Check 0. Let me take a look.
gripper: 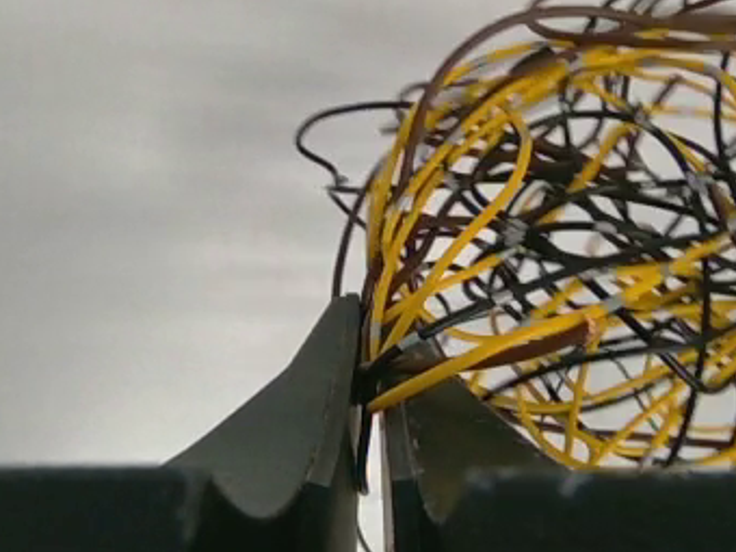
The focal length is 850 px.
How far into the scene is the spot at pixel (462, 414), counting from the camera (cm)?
9.3
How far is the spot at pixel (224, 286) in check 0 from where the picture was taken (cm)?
29.2
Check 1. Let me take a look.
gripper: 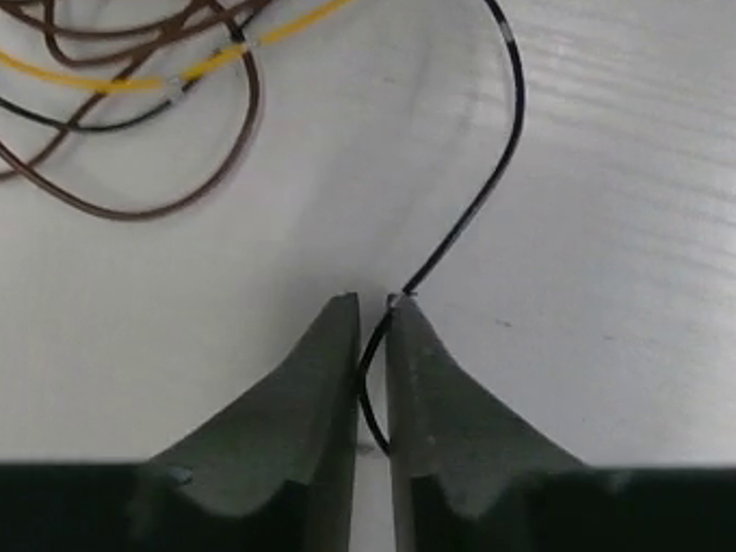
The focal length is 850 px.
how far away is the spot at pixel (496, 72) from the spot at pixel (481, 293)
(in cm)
3.9
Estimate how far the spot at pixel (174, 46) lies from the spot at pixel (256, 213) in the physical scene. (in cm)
3.4
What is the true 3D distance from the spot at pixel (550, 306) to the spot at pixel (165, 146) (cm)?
7.6
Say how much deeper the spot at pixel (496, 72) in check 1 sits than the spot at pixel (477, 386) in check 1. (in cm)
4.4
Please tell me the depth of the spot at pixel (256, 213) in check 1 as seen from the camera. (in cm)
15.6
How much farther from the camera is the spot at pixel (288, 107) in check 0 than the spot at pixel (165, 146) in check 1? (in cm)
13.6
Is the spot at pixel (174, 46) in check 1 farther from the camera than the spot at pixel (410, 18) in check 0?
No.
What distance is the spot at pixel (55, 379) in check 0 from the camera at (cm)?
27.8
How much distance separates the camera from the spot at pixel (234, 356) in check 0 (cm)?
29.6
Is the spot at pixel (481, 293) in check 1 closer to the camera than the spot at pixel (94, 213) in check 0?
Yes.
